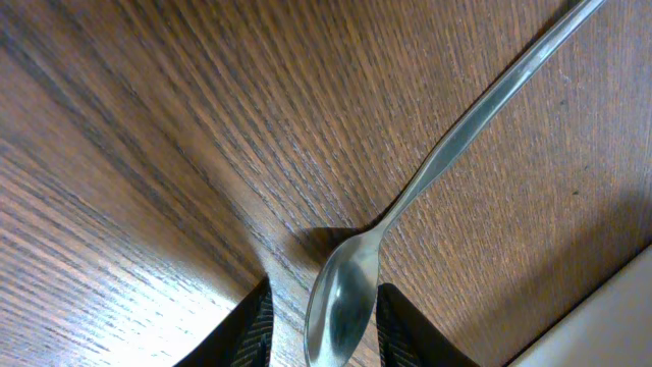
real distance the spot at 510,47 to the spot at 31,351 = 5.7 inches
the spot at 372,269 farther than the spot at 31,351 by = 1.2 inches
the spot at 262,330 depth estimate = 3.2 inches
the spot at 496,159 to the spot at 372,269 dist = 2.2 inches
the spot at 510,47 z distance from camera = 3.6 inches
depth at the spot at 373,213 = 3.9 inches
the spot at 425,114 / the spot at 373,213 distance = 1.3 inches
